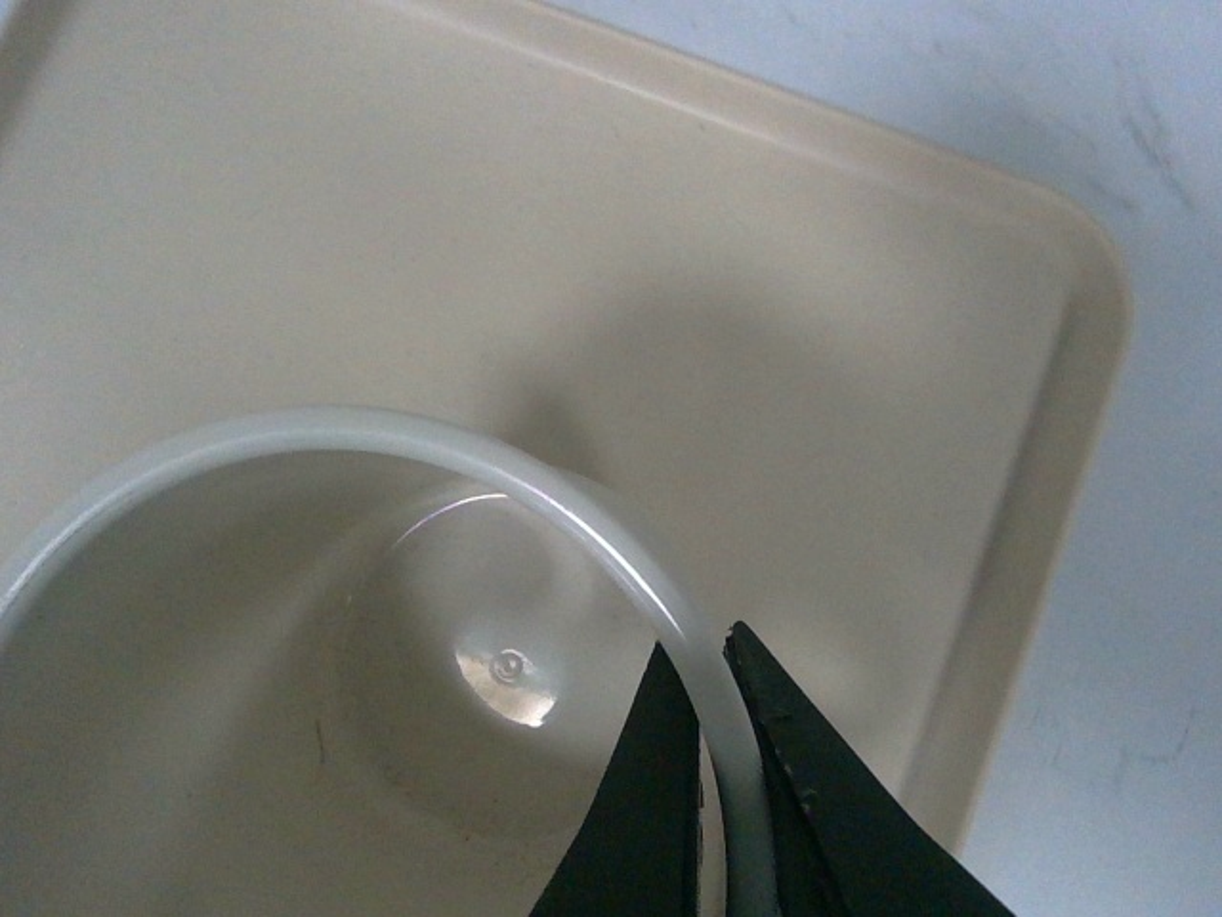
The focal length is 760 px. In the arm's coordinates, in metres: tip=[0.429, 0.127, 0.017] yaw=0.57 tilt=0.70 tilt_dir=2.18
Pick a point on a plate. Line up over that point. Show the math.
Plate: pixel (762, 251)
Where the gripper would land: (671, 638)
Offset right in the picture: about 0.029 m
Offset up in the picture: about 0.097 m
Picture right, in the arm's axes = (cos(yaw), sin(yaw)) = (cos(0.57), sin(0.57)) = (0.842, 0.540)
Picture up, in the arm's axes = (-sin(yaw), cos(yaw)) = (-0.540, 0.842)
Move = offset right * picture right + offset up * picture up = 0.029 * (0.842, 0.540) + 0.097 * (-0.540, 0.842) = (-0.028, 0.097) m
Goal = tip + move = (0.429, 0.127) + (-0.028, 0.097) = (0.401, 0.224) m
Distance to move = sqrt((-0.028)^2 + 0.097^2) = 0.101 m
Lined up already (within 0.02 m)? 0.101 >= 0.02, so no
